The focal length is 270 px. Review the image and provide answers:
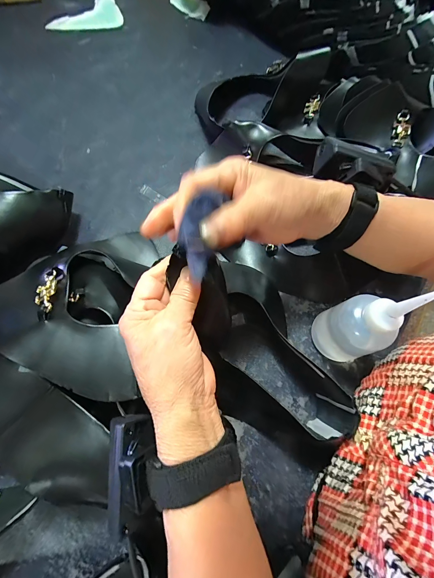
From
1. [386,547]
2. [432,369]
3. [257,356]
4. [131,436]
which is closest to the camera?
[386,547]

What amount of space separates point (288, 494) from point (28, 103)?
0.707m

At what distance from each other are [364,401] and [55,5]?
88.5 centimetres

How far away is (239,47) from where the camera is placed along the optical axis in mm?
475

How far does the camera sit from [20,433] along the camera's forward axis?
249 mm

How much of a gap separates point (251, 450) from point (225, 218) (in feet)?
0.856

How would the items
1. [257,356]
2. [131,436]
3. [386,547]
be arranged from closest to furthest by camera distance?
[386,547]
[131,436]
[257,356]

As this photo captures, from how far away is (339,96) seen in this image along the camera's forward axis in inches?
15.44

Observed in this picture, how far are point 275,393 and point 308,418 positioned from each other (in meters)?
0.045

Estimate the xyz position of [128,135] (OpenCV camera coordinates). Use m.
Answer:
(-0.148, -0.260, 0.454)

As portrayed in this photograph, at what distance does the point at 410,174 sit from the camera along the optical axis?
37.2 cm

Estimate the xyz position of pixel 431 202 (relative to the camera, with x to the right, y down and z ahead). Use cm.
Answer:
(20.7, -8.4, 25.3)

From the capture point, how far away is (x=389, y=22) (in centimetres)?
37.9

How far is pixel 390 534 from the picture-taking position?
0.505ft

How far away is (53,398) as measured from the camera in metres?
0.256

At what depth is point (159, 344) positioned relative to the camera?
175 mm

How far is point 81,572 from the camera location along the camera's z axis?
0.897 ft

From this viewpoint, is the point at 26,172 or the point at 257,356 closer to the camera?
the point at 257,356

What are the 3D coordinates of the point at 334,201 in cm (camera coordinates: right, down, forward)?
(9.8, -7.3, 22.0)

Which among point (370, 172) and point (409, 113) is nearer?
point (370, 172)

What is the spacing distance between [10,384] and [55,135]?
0.416m

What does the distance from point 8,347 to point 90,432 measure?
10.7 centimetres

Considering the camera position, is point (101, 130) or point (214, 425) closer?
point (214, 425)
